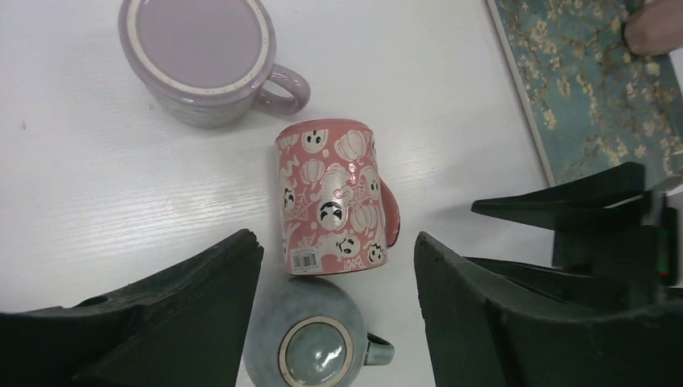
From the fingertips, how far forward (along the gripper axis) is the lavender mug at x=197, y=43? Close to 14.9 cm.
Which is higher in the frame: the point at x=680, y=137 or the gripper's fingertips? In the frame, the point at x=680, y=137 appears higher than the gripper's fingertips.
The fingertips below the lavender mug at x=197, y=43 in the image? Yes.
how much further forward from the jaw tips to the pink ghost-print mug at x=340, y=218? Approximately 7.0 cm.
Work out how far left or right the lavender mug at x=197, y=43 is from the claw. From here, 9.9 cm to the left.
